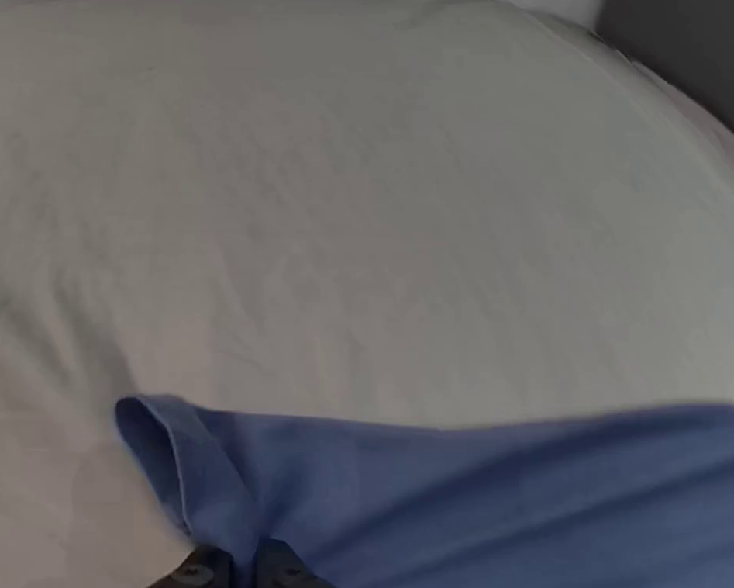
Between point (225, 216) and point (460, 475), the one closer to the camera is point (460, 475).
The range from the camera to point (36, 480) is 9.8 centimeters.
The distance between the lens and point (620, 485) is 15.8 centimeters.
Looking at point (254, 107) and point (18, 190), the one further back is point (254, 107).
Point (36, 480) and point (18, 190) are 16.7 centimeters apart.
